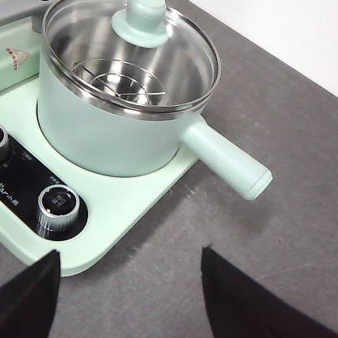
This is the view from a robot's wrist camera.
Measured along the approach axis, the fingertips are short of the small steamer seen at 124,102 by 16.6 cm.
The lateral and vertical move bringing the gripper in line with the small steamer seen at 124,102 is 0.5 cm to the left and 2.4 cm up.
